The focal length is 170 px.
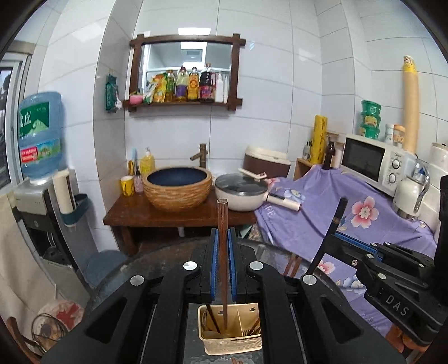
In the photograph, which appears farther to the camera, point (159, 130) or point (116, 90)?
point (159, 130)

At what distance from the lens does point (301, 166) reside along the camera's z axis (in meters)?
1.246

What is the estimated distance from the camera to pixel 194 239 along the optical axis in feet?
2.151

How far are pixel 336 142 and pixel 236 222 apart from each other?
84.0 cm

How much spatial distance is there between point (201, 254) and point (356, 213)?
89.2cm

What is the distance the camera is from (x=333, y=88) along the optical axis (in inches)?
37.15

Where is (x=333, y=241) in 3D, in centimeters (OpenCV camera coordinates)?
(9.4, 4.5, 12.0)

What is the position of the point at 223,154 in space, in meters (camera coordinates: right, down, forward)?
(-0.006, -0.231, 1.166)

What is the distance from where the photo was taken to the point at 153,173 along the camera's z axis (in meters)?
0.946

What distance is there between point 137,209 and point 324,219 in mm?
982

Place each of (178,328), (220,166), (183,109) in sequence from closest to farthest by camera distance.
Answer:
(178,328), (183,109), (220,166)

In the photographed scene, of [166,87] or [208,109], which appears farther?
[208,109]

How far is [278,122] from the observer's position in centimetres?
114.1

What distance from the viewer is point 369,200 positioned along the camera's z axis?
61.6 cm

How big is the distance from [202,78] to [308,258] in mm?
1118

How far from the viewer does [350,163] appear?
831 millimetres

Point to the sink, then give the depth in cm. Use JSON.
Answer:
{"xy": [177, 188], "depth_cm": 75.2}

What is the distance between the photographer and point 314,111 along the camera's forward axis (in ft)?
3.749
